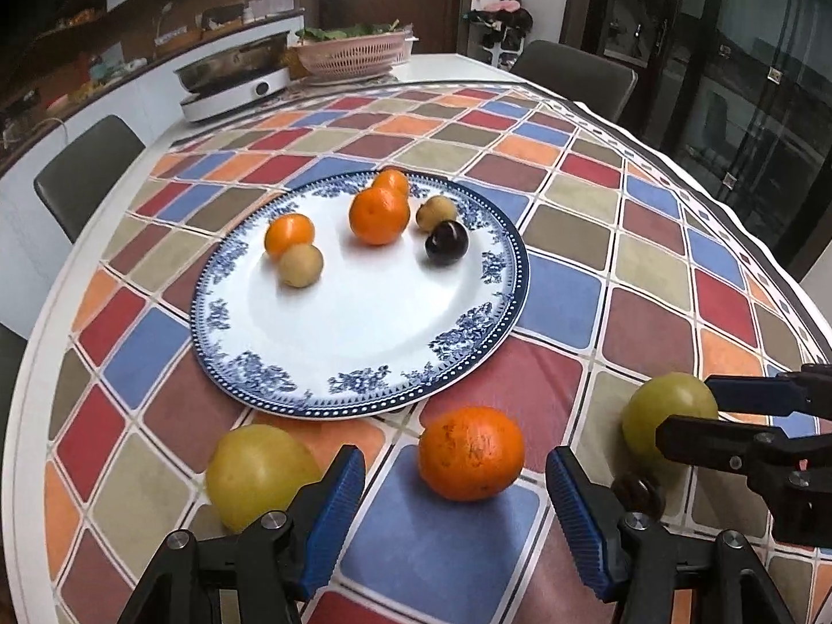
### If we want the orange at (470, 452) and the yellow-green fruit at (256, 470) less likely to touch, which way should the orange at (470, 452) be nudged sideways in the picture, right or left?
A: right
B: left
A: right

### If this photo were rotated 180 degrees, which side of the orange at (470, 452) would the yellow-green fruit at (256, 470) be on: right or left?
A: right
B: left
A: right

